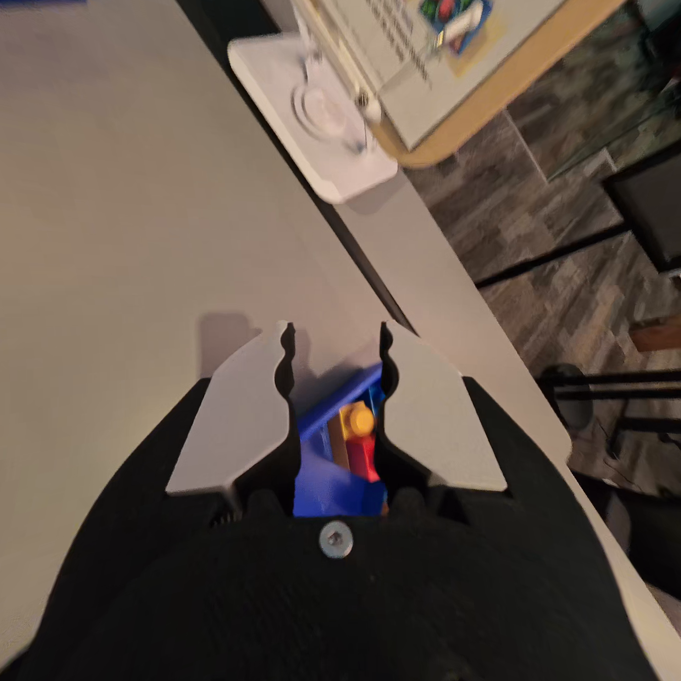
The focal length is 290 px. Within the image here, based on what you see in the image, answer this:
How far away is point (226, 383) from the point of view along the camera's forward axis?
0.091 metres

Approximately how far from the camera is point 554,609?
4.3cm

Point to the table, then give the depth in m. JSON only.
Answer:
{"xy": [110, 184], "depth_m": 0.278}

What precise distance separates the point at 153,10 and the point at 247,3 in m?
0.128

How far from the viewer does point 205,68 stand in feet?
1.111

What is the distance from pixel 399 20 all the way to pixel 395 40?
0.037 feet

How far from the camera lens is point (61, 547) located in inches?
8.65

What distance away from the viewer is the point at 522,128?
213.1cm

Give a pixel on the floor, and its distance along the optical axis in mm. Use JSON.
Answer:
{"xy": [560, 291], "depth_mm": 1931}

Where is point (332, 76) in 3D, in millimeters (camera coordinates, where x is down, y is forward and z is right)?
(-382, 413, -11)

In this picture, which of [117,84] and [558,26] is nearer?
[558,26]

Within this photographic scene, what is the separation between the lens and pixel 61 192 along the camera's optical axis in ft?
0.851

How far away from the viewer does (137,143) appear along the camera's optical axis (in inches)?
11.54

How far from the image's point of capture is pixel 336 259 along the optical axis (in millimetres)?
372

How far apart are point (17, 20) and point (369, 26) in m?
0.331

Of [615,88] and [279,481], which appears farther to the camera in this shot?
[615,88]

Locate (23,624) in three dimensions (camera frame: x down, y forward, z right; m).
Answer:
(0.203, 0.205, -0.227)

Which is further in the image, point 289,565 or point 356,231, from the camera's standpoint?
point 356,231

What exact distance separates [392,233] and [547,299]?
1.900m
